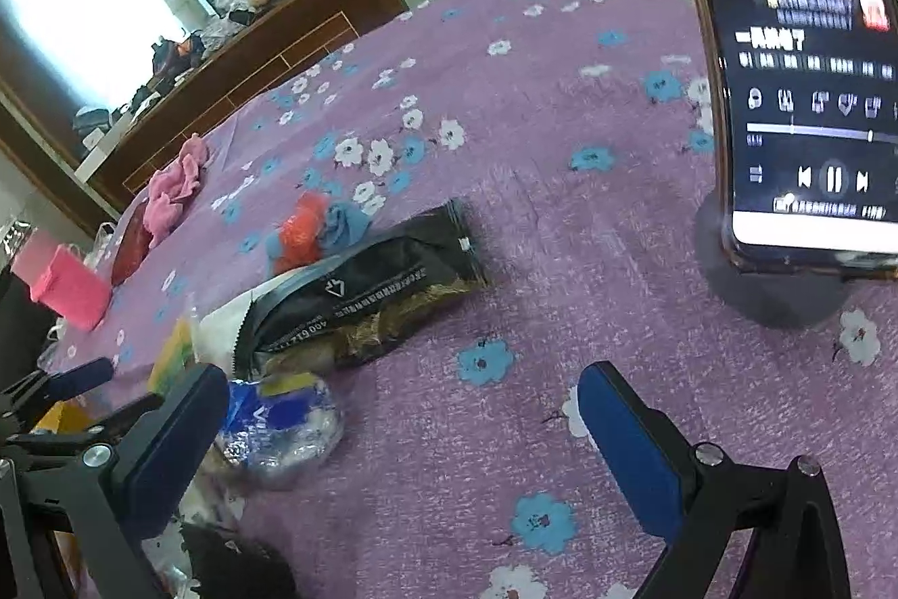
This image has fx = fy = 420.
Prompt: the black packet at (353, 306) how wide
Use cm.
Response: 5.2 cm

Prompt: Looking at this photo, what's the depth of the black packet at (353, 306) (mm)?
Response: 187 mm

